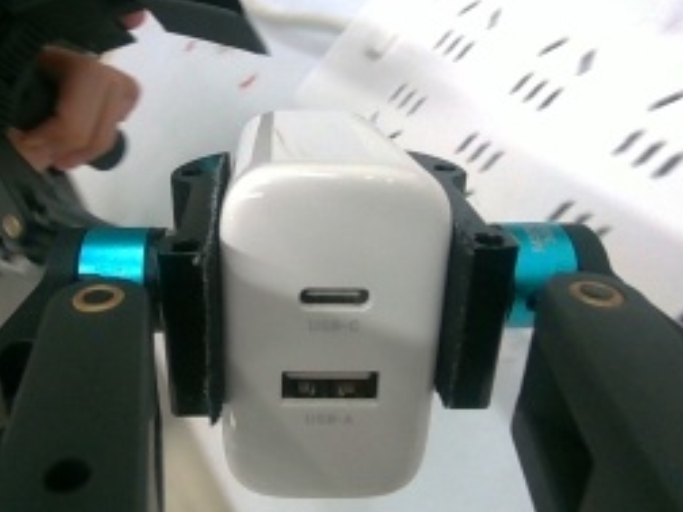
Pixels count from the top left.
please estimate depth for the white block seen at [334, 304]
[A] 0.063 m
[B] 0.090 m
[B] 0.090 m
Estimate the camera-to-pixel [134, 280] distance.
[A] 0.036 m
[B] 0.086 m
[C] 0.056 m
[B] 0.086 m
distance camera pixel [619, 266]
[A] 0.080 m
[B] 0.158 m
[B] 0.158 m
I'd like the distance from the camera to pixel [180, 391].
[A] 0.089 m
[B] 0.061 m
[A] 0.089 m
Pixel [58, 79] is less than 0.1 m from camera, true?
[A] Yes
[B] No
[B] No
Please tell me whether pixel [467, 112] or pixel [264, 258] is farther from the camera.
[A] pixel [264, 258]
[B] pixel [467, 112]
[B] pixel [467, 112]
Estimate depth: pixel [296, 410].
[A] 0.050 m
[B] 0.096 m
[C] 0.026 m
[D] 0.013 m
[B] 0.096 m
